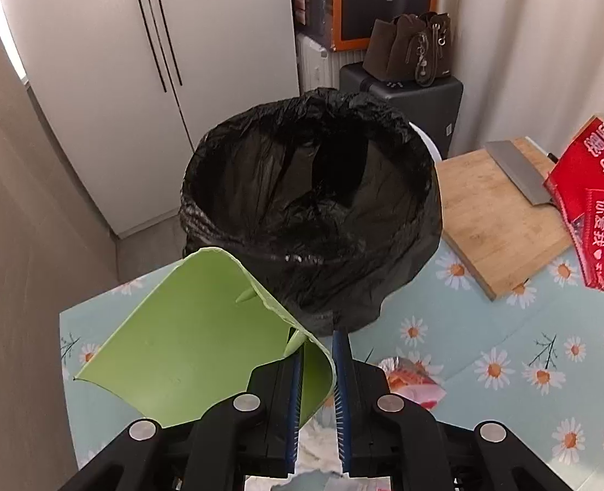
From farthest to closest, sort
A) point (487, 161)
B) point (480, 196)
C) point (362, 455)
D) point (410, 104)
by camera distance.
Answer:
1. point (410, 104)
2. point (487, 161)
3. point (480, 196)
4. point (362, 455)

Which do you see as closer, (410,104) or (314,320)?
(314,320)

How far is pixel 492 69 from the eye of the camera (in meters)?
0.86

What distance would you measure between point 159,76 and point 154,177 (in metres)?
0.46

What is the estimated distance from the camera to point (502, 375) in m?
0.33

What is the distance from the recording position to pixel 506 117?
890 millimetres

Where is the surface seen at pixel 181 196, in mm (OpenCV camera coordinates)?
(-107, -43, 284)

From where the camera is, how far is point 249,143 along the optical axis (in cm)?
38.3

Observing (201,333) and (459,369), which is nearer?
(201,333)

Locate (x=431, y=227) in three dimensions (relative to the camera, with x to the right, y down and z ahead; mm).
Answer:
(113, -16, 279)

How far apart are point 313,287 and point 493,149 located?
1.699 feet

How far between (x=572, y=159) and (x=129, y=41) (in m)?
1.22

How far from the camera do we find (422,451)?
0.06 metres

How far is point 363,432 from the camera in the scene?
7.1 centimetres

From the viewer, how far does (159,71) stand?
3.323 ft

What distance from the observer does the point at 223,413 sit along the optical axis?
0.07 m

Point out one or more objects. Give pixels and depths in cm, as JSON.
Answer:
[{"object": "table", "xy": [507, 336], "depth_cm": 36.1}, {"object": "bin", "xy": [310, 205], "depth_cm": 47.6}, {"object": "curled sheet", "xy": [202, 347], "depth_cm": 12.8}]

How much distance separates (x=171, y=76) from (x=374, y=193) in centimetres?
101.7
